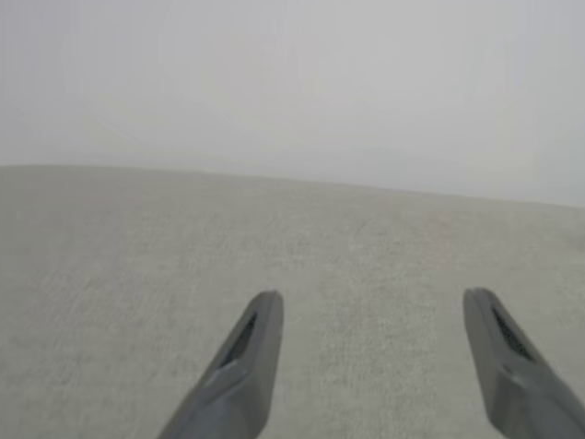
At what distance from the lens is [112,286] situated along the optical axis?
0.954 ft

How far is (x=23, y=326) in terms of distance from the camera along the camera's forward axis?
26.3cm

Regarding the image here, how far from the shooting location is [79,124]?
60.0 centimetres

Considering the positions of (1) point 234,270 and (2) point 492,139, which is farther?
(2) point 492,139

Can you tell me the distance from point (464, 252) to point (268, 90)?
0.341 metres

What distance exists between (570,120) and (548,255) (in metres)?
0.349

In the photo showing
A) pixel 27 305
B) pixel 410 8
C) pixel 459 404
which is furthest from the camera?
pixel 410 8

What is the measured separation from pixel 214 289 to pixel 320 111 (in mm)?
356

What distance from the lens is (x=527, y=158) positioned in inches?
24.02

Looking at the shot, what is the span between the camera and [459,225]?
0.368 m

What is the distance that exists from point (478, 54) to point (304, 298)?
0.426 m

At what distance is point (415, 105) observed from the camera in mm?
576

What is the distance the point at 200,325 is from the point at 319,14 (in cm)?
40.0

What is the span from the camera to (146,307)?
27.4 centimetres

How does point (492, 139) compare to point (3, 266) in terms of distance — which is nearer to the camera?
point (3, 266)

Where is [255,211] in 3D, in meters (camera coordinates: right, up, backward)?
(-0.028, 0.006, -0.373)

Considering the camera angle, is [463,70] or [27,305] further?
[463,70]

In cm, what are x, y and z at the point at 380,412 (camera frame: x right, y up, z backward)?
(4.2, -9.3, -21.2)

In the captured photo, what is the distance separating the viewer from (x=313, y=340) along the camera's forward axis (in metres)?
0.250

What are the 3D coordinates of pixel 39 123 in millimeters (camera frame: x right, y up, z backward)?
(-298, 115, -601)

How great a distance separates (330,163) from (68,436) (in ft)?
1.535

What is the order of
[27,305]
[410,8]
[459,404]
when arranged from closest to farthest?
1. [459,404]
2. [27,305]
3. [410,8]

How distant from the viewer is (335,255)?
0.321m
